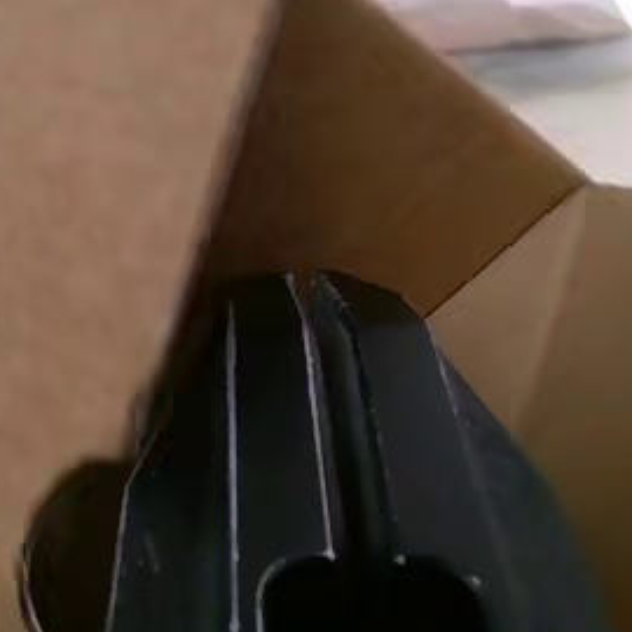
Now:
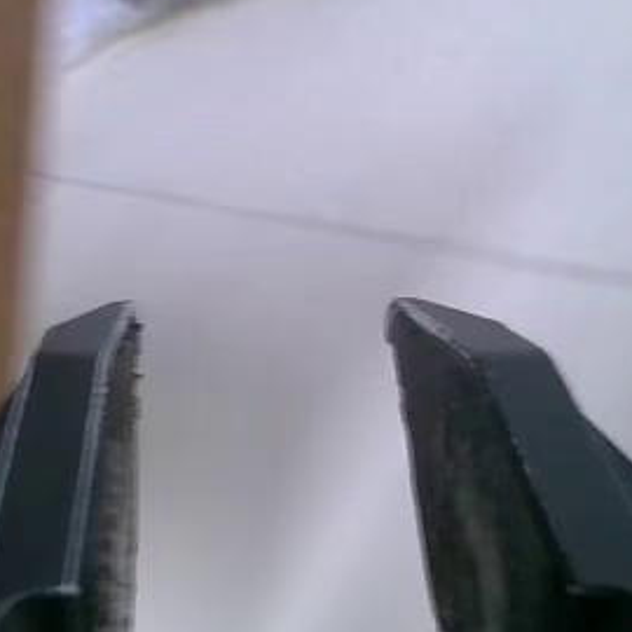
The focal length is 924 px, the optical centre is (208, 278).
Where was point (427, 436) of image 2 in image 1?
on the gripper
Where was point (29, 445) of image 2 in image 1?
on the gripper
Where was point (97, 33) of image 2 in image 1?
hidden
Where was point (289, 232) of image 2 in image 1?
hidden
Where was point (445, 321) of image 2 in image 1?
on the gripper
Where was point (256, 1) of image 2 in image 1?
hidden
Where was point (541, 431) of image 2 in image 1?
on the gripper
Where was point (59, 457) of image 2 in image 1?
on the gripper
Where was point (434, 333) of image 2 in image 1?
on the gripper
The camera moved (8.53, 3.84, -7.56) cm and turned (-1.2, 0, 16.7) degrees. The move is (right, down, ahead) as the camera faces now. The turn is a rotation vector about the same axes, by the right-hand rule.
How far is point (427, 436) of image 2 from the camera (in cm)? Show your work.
In image 1: it moves with the camera, so can't triangulate
Estimated depth: about 8.9 cm
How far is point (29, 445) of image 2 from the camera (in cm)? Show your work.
In image 1: it moves with the camera, so can't triangulate
Estimated depth: about 6.9 cm
